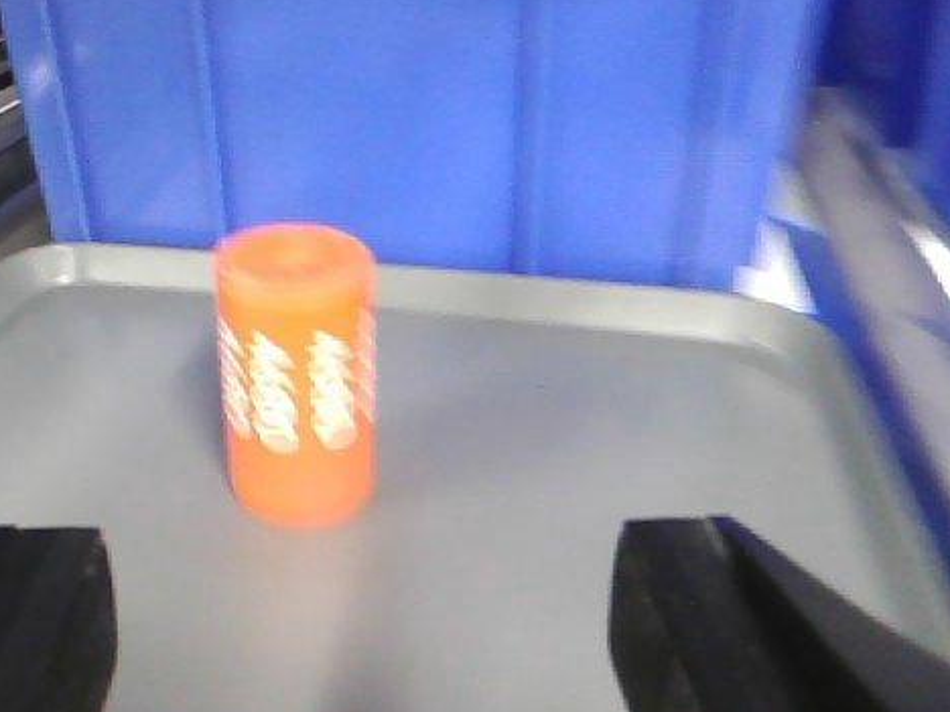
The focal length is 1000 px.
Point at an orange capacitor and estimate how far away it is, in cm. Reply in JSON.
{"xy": [299, 376], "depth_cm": 29.1}
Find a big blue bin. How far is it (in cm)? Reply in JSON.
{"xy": [512, 84], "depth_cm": 40.4}
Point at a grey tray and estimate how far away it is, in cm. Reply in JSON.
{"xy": [674, 408], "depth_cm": 36.6}
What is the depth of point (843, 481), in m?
0.330
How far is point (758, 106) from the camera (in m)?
0.393
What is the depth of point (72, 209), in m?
0.473
